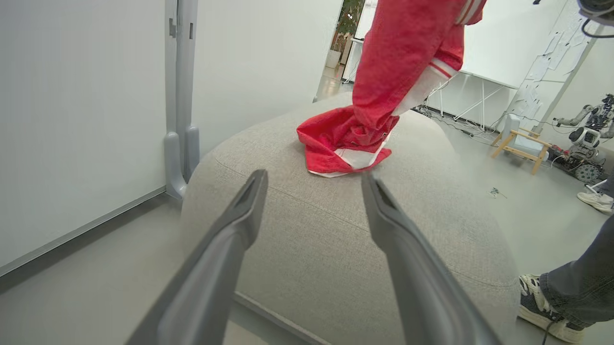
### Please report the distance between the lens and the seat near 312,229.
about 12.8 inches

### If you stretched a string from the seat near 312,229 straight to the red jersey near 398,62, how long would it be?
about 9.6 inches

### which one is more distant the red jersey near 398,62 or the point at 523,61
the point at 523,61

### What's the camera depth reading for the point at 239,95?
about 31.3 inches

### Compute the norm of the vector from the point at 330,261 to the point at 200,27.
about 23.5 inches

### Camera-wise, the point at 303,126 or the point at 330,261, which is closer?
the point at 330,261

